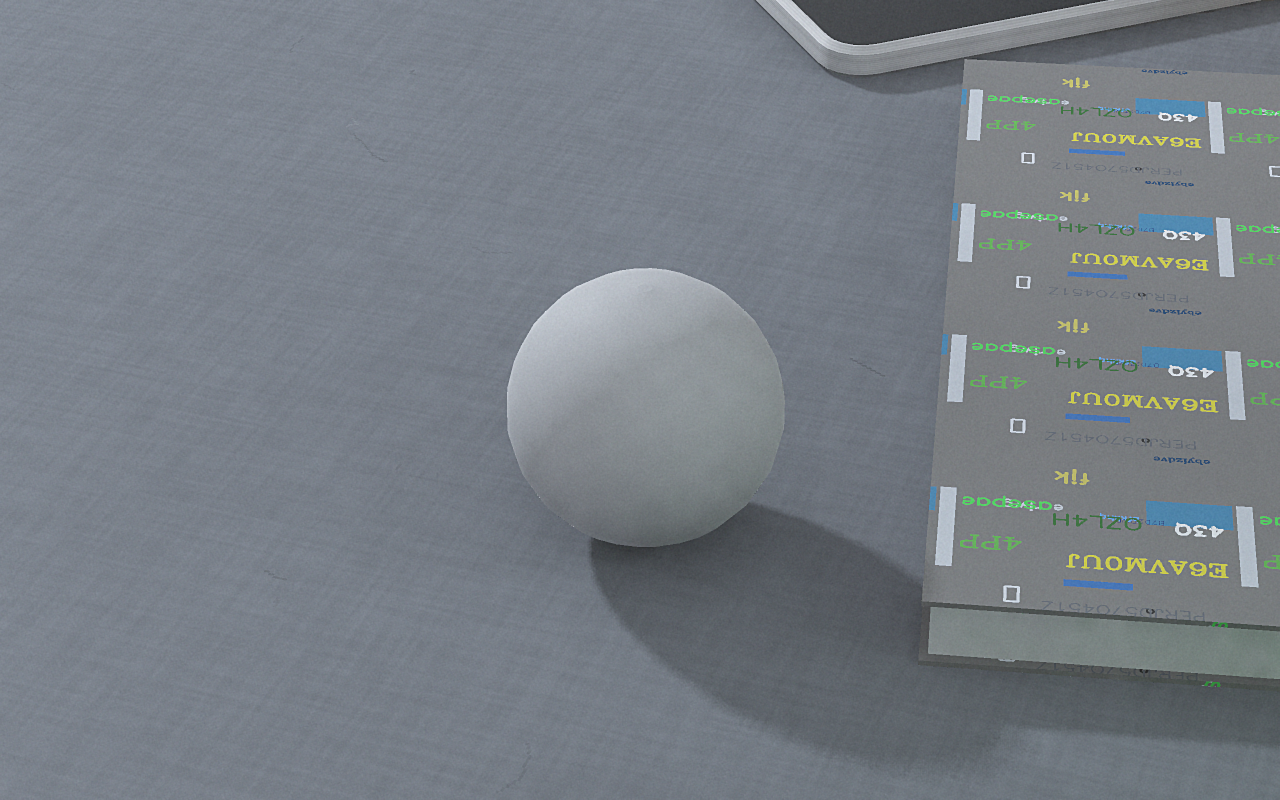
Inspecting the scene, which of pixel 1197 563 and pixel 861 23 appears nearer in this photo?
pixel 1197 563

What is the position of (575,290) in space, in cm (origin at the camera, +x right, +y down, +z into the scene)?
(-1.1, -1.9, 51.7)

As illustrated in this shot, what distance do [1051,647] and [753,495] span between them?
6.0 centimetres

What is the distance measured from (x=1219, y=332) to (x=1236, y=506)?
0.057m

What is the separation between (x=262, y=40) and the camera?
69.8 cm

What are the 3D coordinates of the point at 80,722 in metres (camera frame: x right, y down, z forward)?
(-0.091, 0.052, 0.489)

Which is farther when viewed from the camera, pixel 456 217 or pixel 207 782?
pixel 456 217

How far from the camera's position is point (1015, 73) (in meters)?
0.653

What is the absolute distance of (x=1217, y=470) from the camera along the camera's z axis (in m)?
0.524

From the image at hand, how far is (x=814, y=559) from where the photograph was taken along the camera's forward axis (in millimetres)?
525

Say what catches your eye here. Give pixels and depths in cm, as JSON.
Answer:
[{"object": "ball", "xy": [645, 407], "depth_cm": 49.8}]

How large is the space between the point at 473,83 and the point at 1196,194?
0.169m

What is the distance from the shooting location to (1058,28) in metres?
0.691

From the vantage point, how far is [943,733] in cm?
48.5

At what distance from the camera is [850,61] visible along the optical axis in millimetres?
677

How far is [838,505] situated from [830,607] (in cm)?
3.1

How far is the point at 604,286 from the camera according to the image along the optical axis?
1.677ft

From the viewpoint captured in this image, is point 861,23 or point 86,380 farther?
point 861,23
